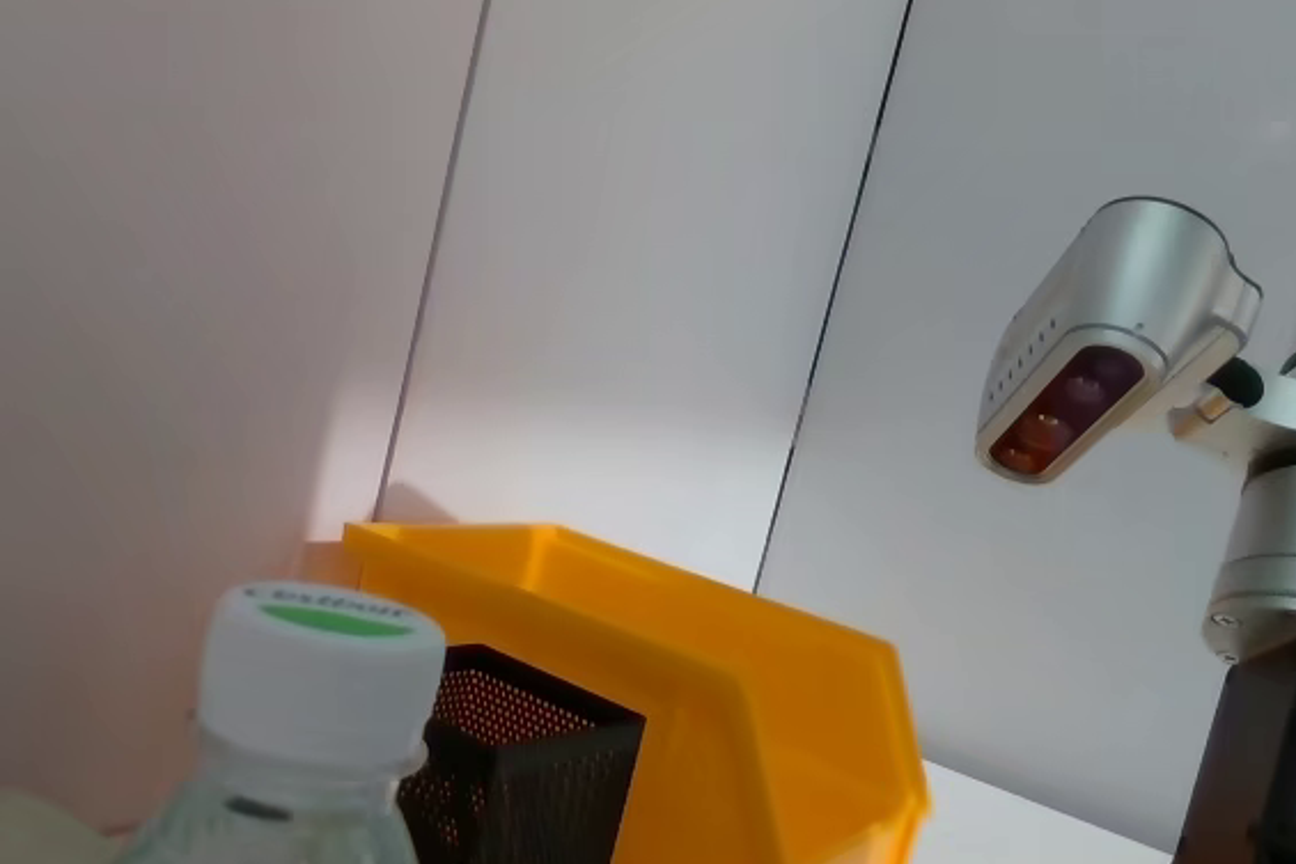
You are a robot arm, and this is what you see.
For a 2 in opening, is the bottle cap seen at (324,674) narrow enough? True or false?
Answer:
true
